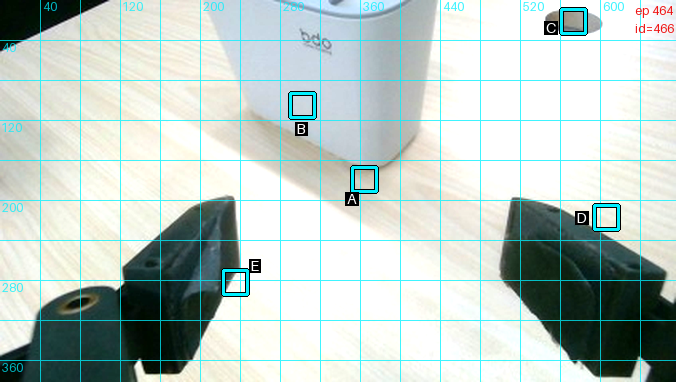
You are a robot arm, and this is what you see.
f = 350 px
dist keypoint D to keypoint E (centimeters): 22.4
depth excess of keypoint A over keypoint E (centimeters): 3.8
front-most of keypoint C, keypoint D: keypoint D
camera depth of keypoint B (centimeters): 23.2
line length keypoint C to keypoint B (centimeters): 31.1
